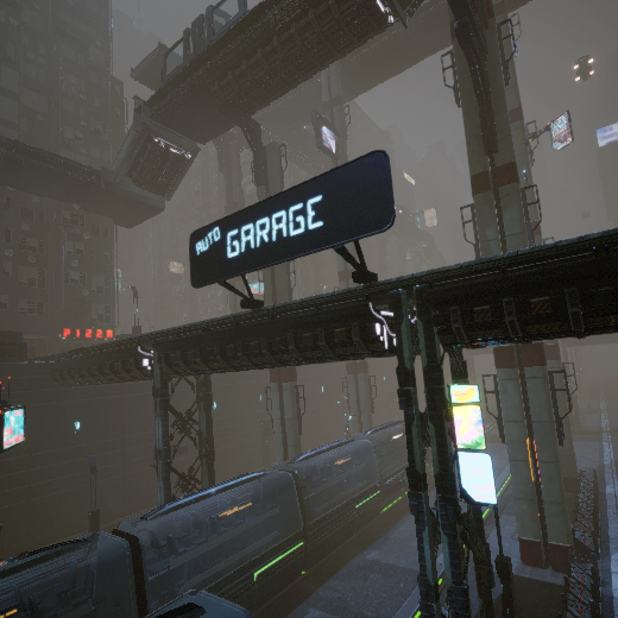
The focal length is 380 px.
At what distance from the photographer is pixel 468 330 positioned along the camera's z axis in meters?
10.4

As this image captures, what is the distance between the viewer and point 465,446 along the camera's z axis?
1010 cm

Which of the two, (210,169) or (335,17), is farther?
(210,169)

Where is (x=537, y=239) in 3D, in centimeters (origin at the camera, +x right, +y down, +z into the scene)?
(1665, -500, 2703)

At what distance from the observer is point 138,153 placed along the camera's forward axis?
103 ft

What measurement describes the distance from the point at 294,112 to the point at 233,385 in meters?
33.5

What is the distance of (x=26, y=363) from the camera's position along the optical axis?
25991mm

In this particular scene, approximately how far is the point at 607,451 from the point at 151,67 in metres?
57.9

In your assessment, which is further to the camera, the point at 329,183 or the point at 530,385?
the point at 530,385

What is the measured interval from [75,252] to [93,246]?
3.08 m

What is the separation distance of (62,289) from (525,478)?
131ft

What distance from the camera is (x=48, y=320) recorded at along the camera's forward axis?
37535 mm

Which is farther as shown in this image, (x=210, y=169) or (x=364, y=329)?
(x=210, y=169)

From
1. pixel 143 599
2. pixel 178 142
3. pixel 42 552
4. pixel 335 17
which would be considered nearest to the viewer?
pixel 42 552

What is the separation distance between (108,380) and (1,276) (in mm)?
19942

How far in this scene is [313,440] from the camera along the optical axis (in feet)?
157

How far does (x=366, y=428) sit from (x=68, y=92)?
45.0 metres

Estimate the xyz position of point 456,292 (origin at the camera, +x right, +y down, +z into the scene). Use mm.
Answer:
(3949, -409, 9937)

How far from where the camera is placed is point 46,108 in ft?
135

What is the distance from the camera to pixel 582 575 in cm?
1468

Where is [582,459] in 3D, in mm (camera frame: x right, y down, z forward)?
(24356, 13372, 32046)

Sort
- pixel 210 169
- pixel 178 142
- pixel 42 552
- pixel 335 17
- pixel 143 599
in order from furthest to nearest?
pixel 210 169
pixel 178 142
pixel 335 17
pixel 143 599
pixel 42 552

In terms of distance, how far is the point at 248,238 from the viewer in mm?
11862
